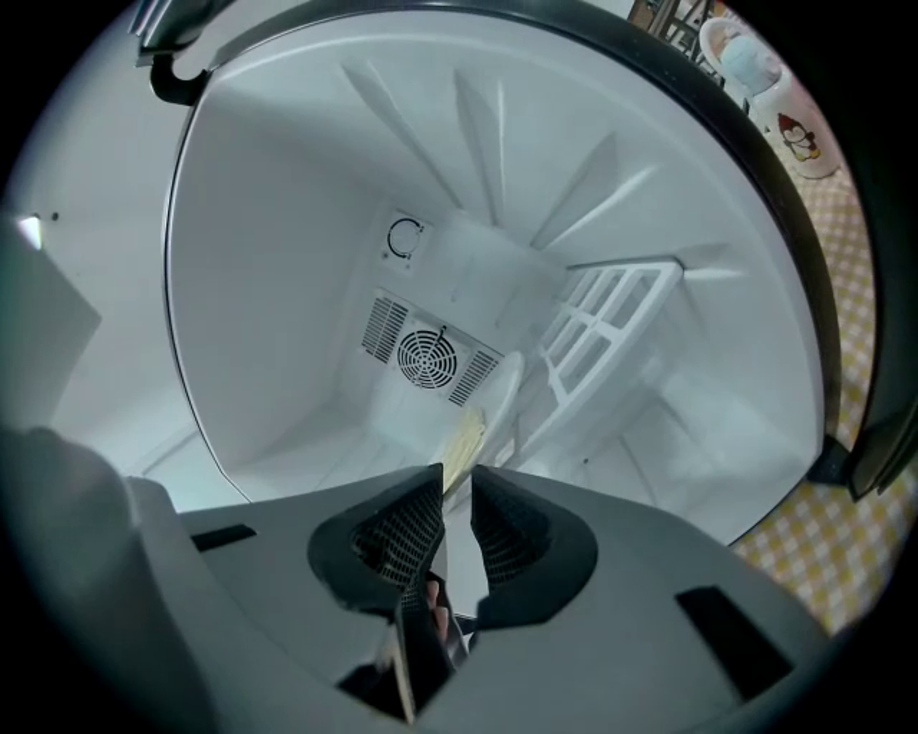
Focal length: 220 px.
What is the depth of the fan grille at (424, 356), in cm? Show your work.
Real span ≈ 8.2 cm
Edge pixels: (405, 337), (449, 382)
Apparent span = √((449 - 405)² + (382 - 337)²) = 63 px
Depth = focal length · real span / apparent span = 220 · 8.2 / 63 = 28.6 cm
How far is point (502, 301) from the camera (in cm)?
23.4
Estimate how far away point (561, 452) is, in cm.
28.5
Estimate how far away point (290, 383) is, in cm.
23.2
